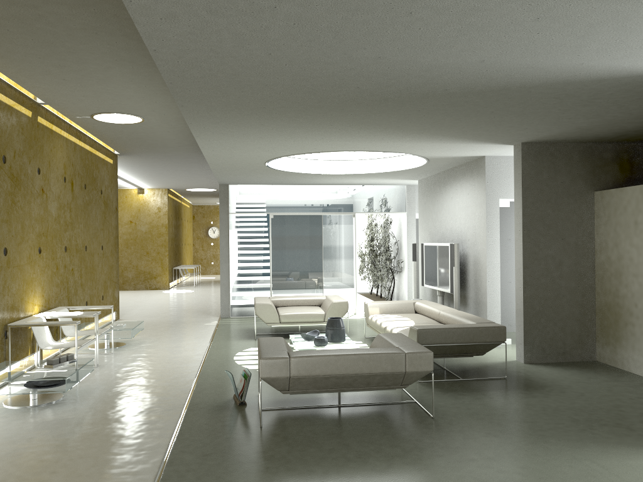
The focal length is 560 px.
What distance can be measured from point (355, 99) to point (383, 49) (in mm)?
1200

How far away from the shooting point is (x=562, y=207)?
22.5 feet

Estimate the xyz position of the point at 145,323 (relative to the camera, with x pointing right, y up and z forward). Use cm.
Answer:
(-333, -157, 1057)

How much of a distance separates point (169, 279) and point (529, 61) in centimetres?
1609

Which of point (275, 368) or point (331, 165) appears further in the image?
point (331, 165)

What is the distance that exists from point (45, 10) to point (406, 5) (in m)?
2.96

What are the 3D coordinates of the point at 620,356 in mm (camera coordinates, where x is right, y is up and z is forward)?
(3468, -1346, 6468)

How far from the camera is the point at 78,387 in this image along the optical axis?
5912 mm

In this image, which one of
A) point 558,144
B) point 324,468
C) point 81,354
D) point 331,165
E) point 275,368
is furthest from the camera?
point 331,165

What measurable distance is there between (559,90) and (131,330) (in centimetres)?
626

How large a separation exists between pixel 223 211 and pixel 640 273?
7.59 m

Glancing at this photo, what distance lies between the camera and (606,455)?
389cm

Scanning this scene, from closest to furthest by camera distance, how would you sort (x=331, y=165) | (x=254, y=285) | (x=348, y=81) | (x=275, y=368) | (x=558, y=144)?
(x=348, y=81)
(x=275, y=368)
(x=558, y=144)
(x=331, y=165)
(x=254, y=285)

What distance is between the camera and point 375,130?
5.93 m

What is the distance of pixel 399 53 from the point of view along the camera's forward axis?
11.5 feet

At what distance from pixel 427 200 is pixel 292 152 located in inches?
154

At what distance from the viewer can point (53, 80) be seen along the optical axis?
604 cm

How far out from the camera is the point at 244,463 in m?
3.83

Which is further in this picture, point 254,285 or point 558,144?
point 254,285

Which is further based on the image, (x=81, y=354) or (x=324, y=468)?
(x=81, y=354)

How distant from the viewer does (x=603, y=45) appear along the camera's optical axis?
3.40 meters

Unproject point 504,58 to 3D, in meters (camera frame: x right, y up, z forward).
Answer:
(1.19, 1.19, 3.61)

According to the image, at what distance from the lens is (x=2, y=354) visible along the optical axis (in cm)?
594
